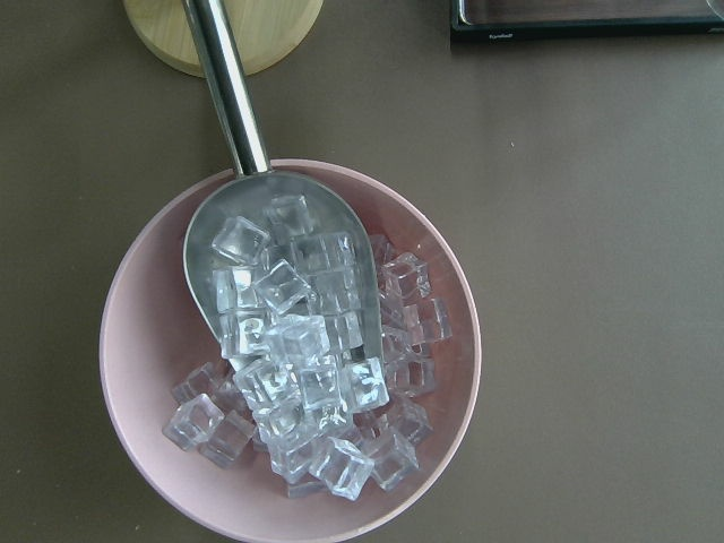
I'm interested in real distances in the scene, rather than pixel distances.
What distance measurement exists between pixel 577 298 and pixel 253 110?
9.50 inches

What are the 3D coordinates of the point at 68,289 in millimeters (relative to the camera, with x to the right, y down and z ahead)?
(-215, 14, 380)

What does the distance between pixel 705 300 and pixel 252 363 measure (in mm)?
296

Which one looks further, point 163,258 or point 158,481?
point 163,258

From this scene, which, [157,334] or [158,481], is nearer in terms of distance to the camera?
[158,481]

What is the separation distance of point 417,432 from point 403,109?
0.217 meters

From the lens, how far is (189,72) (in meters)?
0.378

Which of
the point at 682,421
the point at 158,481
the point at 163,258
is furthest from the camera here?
the point at 682,421

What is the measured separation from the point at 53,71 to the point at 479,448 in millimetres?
410

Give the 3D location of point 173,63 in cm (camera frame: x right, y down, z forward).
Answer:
(-13.7, -14.8, 37.6)

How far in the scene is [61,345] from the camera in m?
0.379

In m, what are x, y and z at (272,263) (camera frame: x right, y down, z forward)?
(-0.048, -0.004, 0.277)

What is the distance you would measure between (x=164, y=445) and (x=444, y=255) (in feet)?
0.620

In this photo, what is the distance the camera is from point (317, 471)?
0.275 meters

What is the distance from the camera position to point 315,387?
270 mm

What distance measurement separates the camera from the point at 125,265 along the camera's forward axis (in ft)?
0.904

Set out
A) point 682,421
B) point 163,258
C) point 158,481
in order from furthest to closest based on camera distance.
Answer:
point 682,421 → point 163,258 → point 158,481

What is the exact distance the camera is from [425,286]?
1.026 ft

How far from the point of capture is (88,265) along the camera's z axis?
0.380 metres

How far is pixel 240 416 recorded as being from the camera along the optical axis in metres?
0.314

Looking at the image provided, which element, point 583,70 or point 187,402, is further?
point 583,70

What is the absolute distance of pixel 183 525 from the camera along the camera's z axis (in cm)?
36.6
